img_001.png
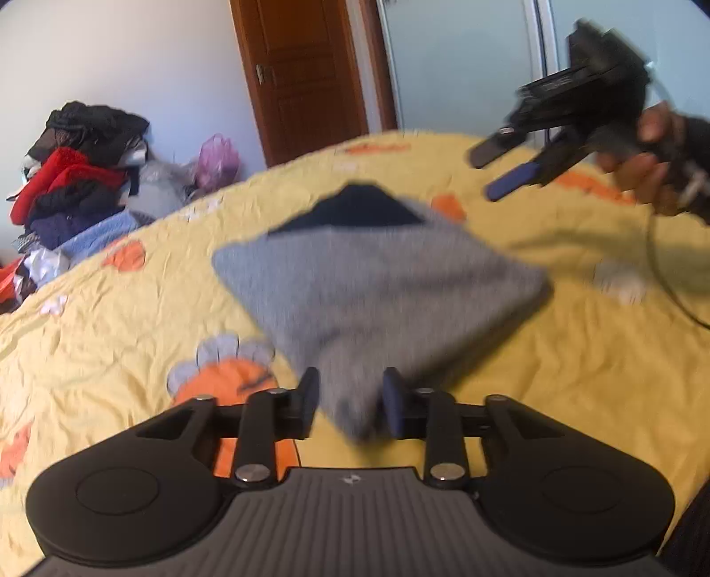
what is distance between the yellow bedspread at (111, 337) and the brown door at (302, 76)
2448 mm
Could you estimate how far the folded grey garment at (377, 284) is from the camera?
246 mm
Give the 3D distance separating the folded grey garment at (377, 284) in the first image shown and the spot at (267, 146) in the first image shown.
2324 mm
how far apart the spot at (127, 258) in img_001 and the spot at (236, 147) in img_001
1997 mm
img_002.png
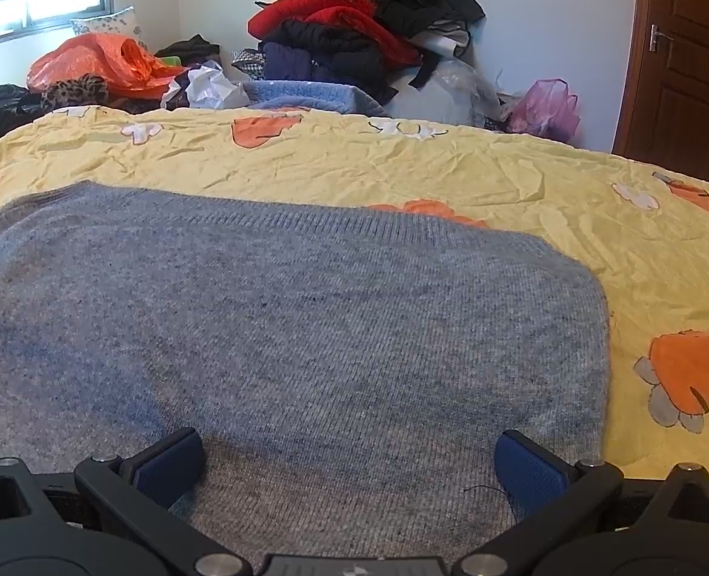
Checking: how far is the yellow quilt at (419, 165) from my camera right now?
441 mm
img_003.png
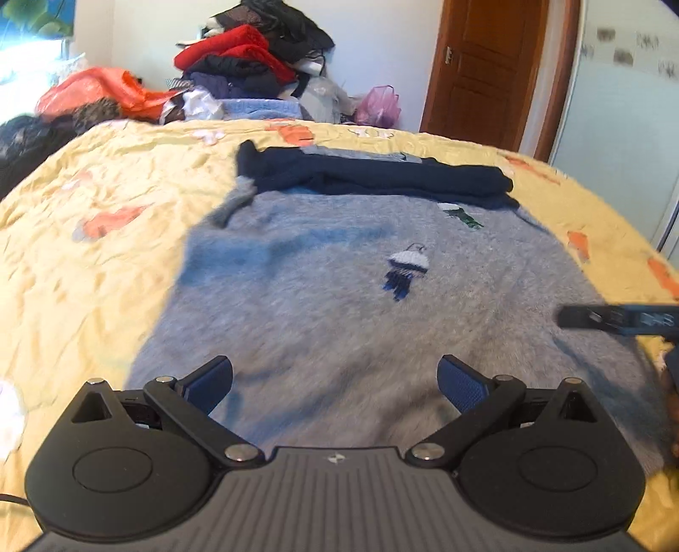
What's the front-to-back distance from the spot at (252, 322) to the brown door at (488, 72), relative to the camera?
1668 mm
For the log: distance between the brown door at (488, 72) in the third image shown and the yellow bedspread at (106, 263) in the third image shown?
2687 mm
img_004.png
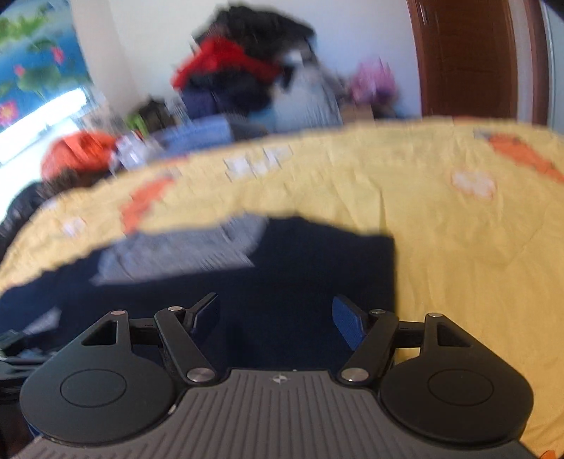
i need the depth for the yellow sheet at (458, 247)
169 mm
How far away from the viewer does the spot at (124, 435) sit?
32 mm
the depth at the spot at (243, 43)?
1280 mm
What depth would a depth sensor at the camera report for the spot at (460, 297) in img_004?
139 mm
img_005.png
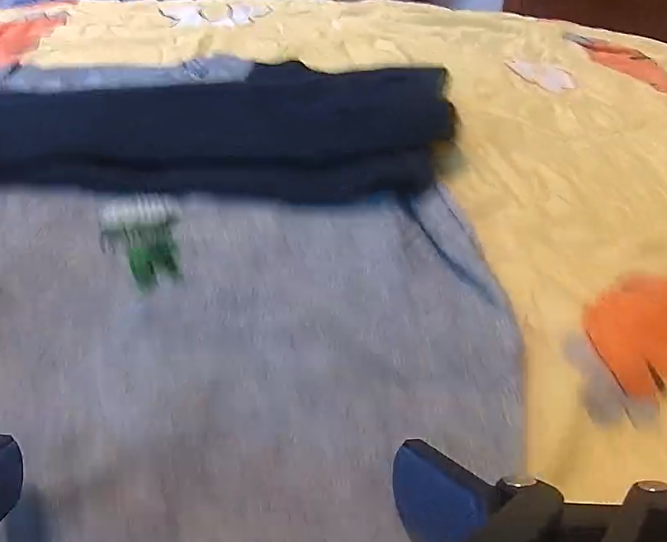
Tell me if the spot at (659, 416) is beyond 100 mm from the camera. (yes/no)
yes
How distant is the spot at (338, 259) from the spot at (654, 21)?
2400 mm
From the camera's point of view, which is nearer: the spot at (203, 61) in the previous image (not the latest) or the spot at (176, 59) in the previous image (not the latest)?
the spot at (203, 61) in the previous image (not the latest)
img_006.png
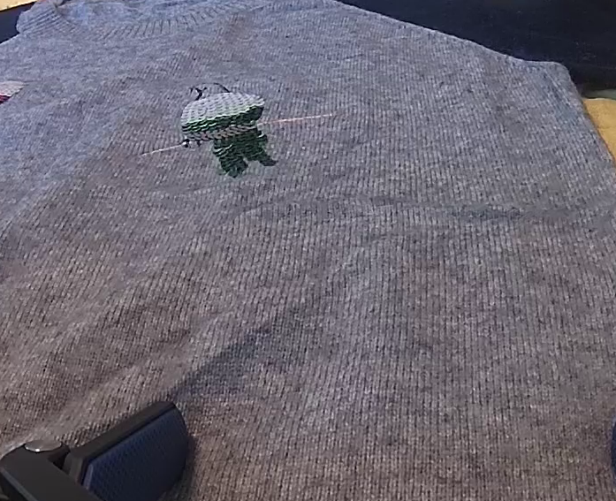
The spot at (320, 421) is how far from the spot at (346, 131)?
131 mm
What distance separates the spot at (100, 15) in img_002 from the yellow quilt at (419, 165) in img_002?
2553 mm
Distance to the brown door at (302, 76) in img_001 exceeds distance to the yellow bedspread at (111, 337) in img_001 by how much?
1771 mm
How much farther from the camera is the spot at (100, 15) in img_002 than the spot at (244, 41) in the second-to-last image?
1458 mm
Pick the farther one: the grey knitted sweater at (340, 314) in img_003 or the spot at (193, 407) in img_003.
the grey knitted sweater at (340, 314) in img_003
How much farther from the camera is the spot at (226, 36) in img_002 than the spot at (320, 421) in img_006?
2280 mm
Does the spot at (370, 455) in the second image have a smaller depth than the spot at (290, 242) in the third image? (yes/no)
yes
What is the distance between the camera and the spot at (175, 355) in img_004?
63 mm
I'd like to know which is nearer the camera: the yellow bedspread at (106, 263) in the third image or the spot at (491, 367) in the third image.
the spot at (491, 367) in the third image
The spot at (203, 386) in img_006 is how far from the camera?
158 mm
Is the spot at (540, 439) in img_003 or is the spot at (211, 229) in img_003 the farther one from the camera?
the spot at (211, 229) in img_003
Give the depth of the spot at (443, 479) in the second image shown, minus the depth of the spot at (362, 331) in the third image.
-59 mm
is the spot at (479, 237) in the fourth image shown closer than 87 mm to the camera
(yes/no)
no
